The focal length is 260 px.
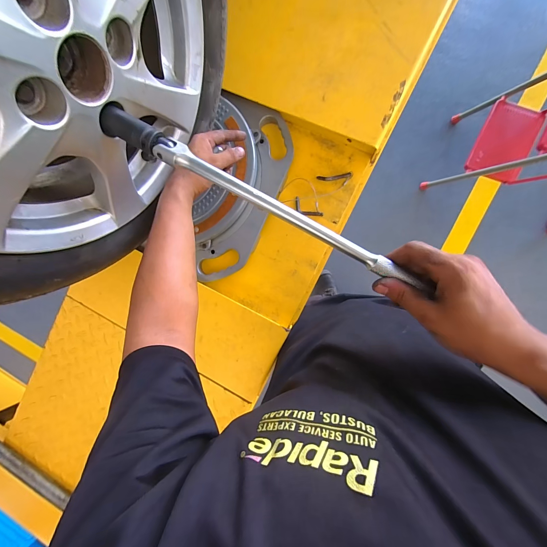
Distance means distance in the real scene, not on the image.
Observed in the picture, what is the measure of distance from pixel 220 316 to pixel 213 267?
128 millimetres

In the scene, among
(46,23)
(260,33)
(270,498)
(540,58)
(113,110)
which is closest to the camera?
(270,498)

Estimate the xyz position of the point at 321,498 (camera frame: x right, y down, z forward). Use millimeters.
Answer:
(29, 137, 155)

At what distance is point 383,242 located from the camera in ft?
4.271

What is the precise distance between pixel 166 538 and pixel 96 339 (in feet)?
1.784

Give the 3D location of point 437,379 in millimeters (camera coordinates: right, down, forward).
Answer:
(160, 104, 249)

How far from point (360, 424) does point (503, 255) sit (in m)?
1.430

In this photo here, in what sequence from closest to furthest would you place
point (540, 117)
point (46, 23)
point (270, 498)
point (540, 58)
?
point (270, 498) → point (46, 23) → point (540, 117) → point (540, 58)

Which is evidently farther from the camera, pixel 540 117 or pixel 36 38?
pixel 540 117

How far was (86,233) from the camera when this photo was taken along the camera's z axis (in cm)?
33.8

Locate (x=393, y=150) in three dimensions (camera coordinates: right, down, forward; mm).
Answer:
(549, -564, 1175)

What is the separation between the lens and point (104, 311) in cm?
57.5

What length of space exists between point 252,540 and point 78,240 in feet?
1.171

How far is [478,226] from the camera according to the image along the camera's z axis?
48.53 inches

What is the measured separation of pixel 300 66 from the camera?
0.504m

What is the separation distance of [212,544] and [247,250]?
1.463 feet

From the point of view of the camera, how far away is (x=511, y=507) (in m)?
0.148

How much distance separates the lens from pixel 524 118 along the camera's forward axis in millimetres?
982

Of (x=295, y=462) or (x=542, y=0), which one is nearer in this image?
(x=295, y=462)

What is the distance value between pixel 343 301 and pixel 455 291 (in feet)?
1.033

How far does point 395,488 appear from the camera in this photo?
0.154 meters

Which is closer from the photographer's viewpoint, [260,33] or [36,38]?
[36,38]

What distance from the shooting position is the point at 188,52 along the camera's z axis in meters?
0.355
